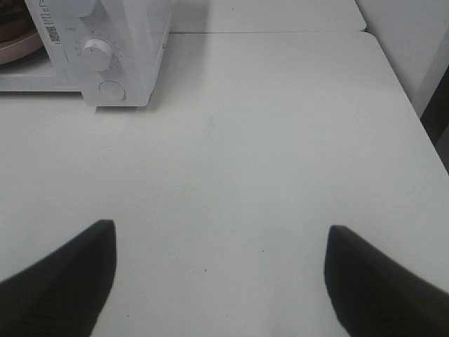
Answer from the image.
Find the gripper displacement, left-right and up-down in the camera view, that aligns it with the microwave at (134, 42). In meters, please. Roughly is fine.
0.11 to the left, then 0.05 up
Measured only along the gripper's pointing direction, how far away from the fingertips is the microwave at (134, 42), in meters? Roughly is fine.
0.38
